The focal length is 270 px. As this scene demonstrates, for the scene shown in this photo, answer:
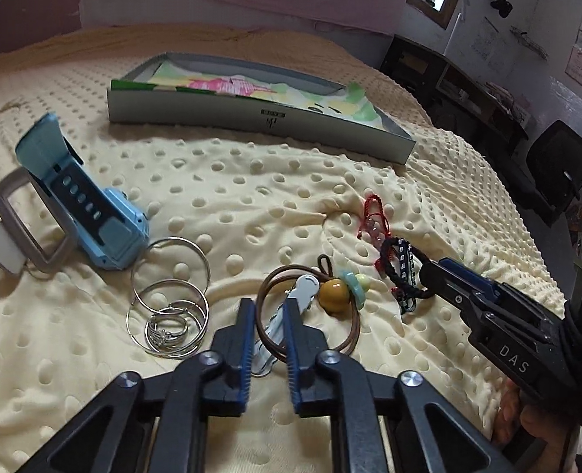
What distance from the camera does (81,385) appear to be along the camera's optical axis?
0.07 m

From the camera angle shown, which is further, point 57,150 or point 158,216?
point 158,216

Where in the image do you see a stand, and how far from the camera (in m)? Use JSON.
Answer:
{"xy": [77, 205], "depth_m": 0.094}

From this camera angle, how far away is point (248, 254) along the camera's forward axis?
0.478 feet

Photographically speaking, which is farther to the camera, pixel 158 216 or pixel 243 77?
pixel 243 77

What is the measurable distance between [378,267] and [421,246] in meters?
0.06

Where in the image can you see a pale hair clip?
[293,296]

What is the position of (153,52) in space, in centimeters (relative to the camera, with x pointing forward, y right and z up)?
(55.6, -38.0, 53.6)

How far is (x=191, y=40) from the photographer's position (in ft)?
2.43

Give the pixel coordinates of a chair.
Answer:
(563,165)

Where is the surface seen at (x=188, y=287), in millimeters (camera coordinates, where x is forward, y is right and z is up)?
(132, -54, -27)

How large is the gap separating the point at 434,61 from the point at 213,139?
109.5cm

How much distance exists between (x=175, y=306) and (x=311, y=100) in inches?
15.11

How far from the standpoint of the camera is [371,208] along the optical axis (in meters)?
0.21

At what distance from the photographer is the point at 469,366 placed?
0.14 meters

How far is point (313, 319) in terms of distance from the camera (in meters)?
0.13

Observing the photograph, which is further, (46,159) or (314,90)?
(314,90)

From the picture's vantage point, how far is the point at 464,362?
145 mm

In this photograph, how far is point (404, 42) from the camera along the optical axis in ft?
3.04

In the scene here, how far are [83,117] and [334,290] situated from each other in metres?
0.28

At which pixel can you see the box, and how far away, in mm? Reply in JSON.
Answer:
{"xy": [255, 118], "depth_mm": 233}
